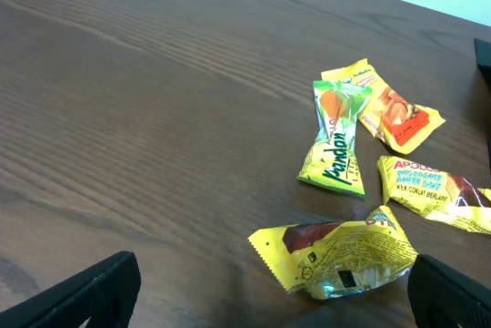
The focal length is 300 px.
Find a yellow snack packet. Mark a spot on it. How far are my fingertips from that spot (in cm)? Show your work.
Where the fingertips would meet: at (269, 268), depth ≈ 9.5 cm
Yellow snack packet: at (337, 259), depth ≈ 18.2 cm
Forward = object depth - fingertip depth = 18.2 - 9.5 = 8.7 cm
Right of the fingertips ≈ 4.1 cm
Down from the fingertips ≈ 2.5 cm
Distance = √(forward² + right² + down²) = √(8.7² + 4.1² + 2.5²) = 9.9 cm
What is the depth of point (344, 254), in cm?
18.2
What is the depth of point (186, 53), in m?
0.340
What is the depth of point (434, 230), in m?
0.240
